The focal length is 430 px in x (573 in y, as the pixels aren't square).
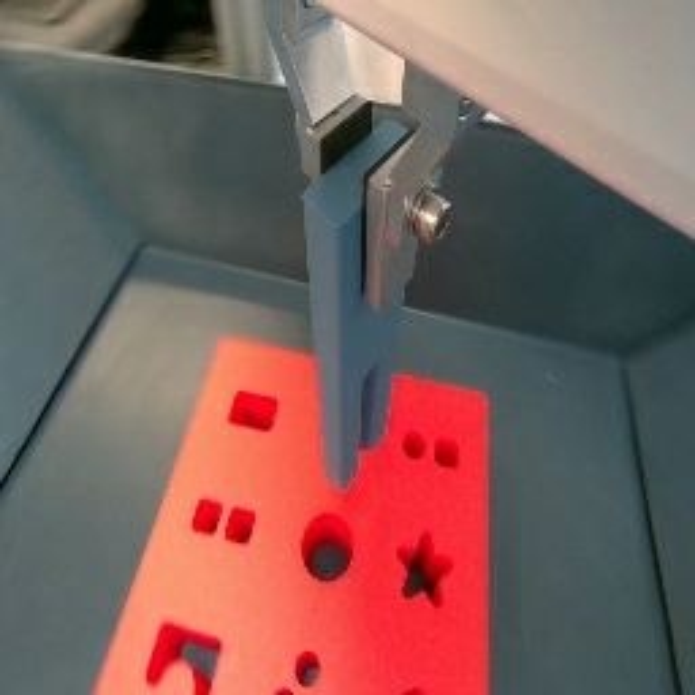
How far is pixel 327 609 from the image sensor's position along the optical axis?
0.273 meters

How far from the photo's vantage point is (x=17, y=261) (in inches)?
15.87

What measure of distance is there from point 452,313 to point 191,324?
27.5 cm

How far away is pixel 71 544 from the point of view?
1.112 ft

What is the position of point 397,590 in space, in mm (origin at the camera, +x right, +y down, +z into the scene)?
(38, 120, 278)

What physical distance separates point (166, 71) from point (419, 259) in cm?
27.5

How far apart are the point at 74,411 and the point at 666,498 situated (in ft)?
1.705

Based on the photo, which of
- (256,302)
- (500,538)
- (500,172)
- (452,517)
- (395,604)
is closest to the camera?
(395,604)

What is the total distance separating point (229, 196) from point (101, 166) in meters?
0.148

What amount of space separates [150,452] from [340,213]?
1.060 ft

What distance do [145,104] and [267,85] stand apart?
0.128 meters

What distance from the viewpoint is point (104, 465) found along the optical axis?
370 millimetres

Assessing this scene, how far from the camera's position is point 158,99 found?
405mm

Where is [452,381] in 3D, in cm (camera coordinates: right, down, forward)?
(11.0, 2.5, 41.4)

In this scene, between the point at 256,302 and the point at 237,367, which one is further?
the point at 256,302

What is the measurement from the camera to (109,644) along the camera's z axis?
0.306m

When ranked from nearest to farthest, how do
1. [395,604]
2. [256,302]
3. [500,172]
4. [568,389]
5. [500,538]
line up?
[395,604], [500,538], [500,172], [568,389], [256,302]

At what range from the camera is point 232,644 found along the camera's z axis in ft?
0.861

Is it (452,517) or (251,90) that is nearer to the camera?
(452,517)

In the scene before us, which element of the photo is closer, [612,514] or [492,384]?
[612,514]

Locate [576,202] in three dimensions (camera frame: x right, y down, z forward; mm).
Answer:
(205, -94, 363)

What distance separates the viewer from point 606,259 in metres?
0.380

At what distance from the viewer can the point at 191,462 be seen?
1.045 feet
